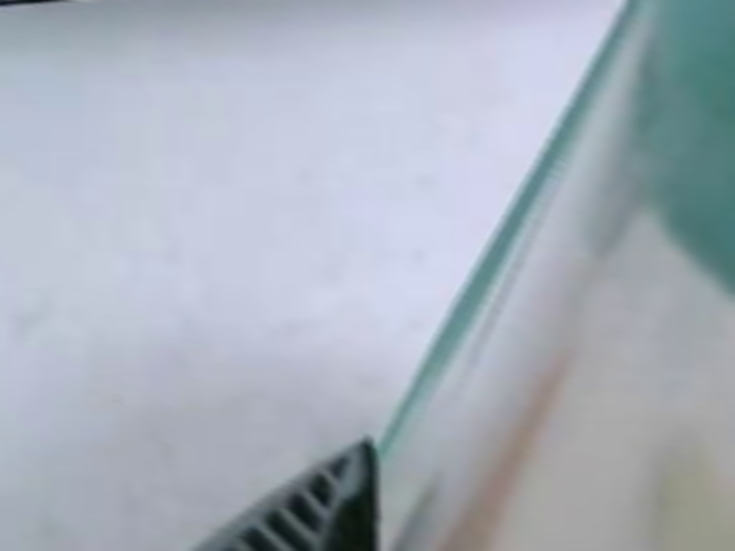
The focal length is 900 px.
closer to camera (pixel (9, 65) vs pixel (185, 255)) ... Pixel (185, 255).
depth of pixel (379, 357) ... 0.297 m.
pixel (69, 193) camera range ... 0.349 m.
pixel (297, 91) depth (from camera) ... 0.395 m.
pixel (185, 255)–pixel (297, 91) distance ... 0.104 m.
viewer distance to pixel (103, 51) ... 0.411 m.
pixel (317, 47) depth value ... 0.418 m.
